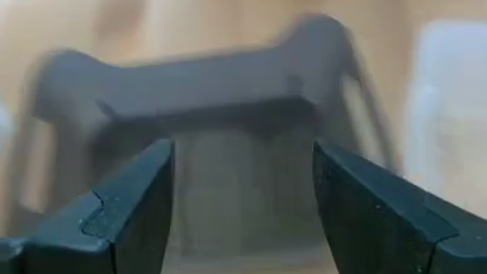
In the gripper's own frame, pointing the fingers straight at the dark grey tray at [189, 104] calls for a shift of 2 cm to the left and 7 cm down.
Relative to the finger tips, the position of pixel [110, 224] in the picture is lower.
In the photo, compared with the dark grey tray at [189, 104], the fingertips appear lower.
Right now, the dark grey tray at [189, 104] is 21 cm from the gripper tips.
